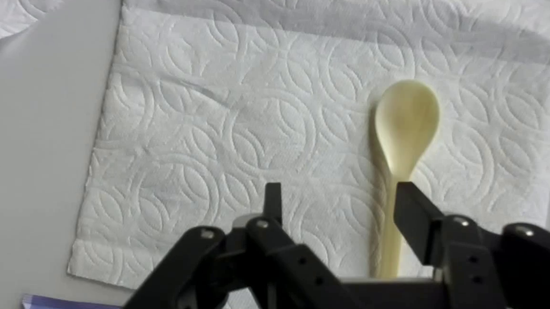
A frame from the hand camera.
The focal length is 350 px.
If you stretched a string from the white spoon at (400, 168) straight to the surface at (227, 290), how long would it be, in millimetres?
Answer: 129
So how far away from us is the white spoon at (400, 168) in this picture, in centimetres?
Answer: 20.3
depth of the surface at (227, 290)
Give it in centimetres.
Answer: 11.7
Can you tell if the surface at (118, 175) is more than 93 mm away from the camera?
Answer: yes
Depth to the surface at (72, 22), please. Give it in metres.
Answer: 0.234
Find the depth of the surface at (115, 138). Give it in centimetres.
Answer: 22.3
